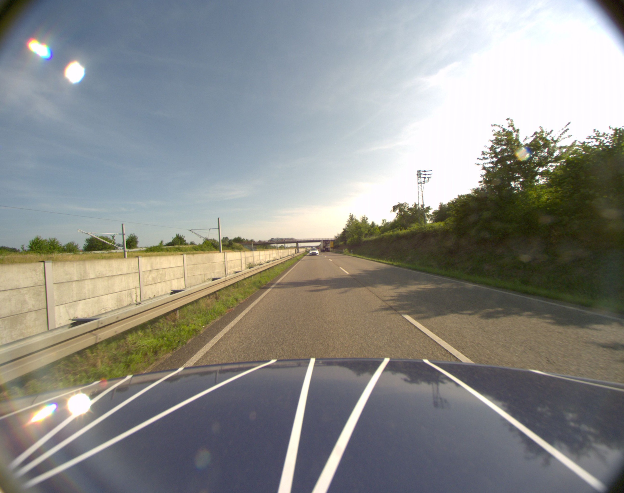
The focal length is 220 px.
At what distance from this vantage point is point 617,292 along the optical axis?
6.29m

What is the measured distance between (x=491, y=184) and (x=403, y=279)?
8.42 metres

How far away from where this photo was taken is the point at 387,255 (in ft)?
93.0

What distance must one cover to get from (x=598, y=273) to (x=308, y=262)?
2026 cm

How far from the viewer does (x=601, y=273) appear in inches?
281

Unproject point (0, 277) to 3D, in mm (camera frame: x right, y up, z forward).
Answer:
(-11667, -1074, 8165)

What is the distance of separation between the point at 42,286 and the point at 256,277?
8.86 m

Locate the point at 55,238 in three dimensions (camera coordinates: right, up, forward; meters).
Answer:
(-53.35, 2.13, 45.42)

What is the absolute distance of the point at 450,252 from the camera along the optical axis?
16128 mm

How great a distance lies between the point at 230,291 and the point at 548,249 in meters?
13.7

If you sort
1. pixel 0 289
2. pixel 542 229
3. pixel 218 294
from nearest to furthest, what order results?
1. pixel 218 294
2. pixel 0 289
3. pixel 542 229

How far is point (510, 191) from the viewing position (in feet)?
40.6

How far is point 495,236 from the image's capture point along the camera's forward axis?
1296 cm

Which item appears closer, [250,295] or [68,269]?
[250,295]

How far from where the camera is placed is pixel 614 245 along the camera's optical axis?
7.79m

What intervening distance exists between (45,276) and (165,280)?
7.62 meters

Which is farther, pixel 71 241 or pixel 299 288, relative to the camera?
pixel 71 241

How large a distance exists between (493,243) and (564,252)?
14.7 ft

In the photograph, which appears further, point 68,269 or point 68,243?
point 68,243

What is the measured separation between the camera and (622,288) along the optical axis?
20.6ft

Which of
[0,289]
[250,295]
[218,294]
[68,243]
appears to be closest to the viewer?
[218,294]

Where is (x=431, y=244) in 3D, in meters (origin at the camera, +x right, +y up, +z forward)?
(10.99, 0.41, 20.40)

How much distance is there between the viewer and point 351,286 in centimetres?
922
